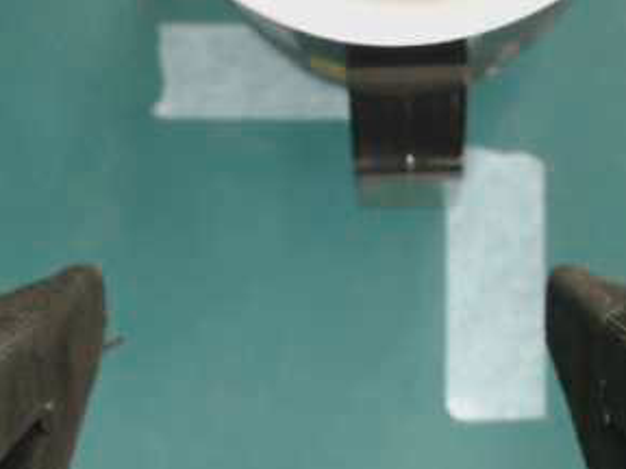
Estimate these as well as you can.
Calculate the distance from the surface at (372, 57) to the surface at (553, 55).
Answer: approx. 7.2 centimetres
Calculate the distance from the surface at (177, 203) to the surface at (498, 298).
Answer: approx. 6.2 centimetres
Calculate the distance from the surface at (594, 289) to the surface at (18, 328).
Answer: approx. 5.7 centimetres
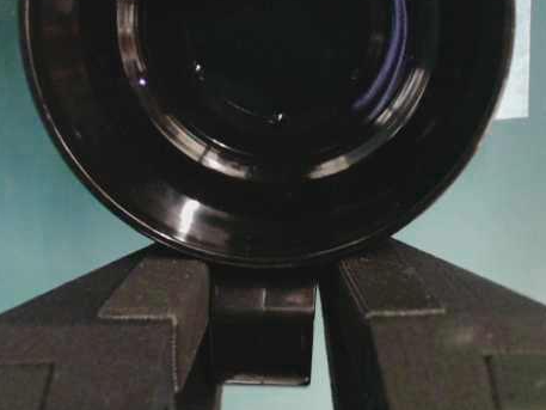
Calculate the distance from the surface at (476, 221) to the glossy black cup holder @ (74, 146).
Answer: approx. 9.6 centimetres
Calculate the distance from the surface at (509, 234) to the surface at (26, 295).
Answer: approx. 12.1 centimetres
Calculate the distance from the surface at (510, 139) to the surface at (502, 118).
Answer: approx. 0.5 centimetres
